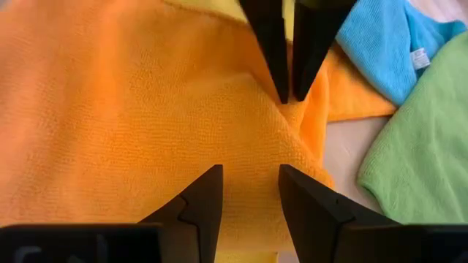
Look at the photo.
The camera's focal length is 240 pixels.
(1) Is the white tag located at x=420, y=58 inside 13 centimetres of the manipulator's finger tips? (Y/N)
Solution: N.
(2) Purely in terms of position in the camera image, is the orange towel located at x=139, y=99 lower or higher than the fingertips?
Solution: Higher.
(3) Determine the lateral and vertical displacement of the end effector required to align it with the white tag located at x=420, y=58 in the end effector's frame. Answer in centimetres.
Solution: Right: 20.2 centimetres, up: 4.1 centimetres.
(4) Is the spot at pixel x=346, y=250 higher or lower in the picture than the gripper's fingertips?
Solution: Lower.
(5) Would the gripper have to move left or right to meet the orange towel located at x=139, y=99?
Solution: Left.
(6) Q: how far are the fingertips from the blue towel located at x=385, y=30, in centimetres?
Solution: 22.8 centimetres.
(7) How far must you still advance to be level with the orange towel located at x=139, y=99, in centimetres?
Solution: 5.7 centimetres.
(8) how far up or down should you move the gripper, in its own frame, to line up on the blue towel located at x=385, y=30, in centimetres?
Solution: Up: 6.9 centimetres.
